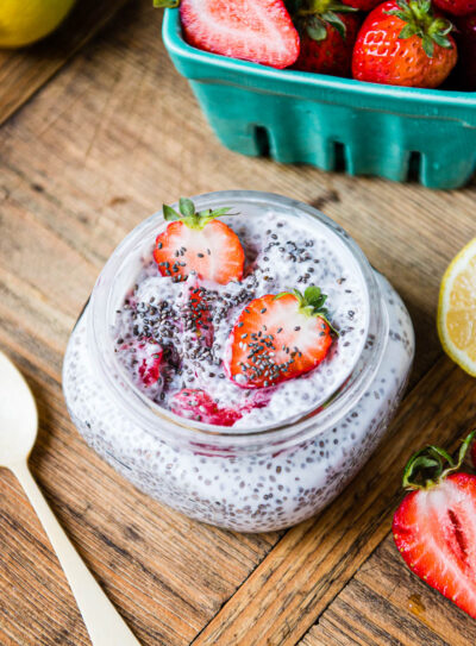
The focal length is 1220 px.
the spoon handle at (79, 574) z distance from camera (millimetres) = 364
distance between the strawberry half at (277, 338) and the spoon handle at (79, 574) (millimetres) = 98
the strawberry stem at (193, 214) depth (millimetres) = 342
the glass jar rim at (206, 431) range from camera (millimetres) = 322
